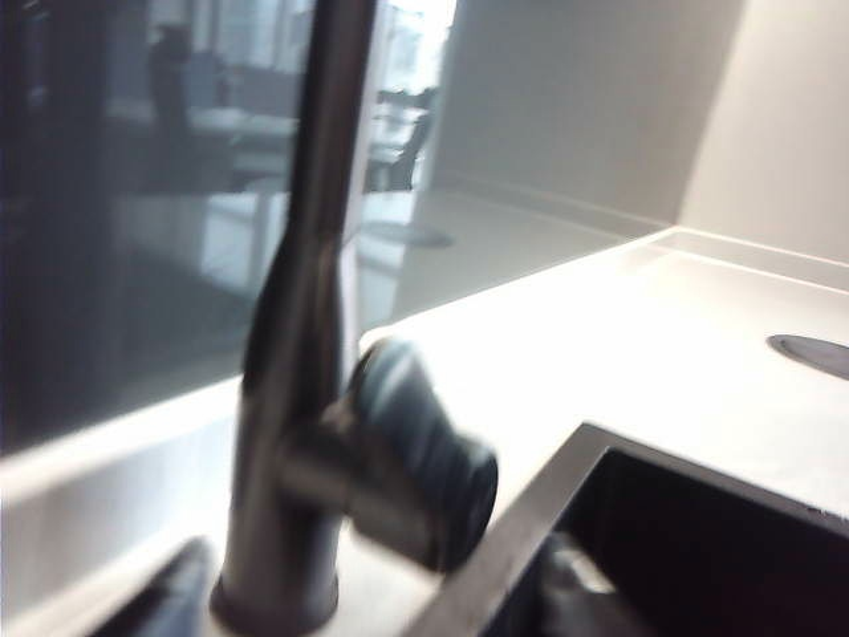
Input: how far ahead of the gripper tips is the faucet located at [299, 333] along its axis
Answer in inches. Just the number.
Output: 3.9
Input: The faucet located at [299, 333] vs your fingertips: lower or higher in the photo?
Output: higher
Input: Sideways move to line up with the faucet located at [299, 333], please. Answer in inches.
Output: 1.4 left
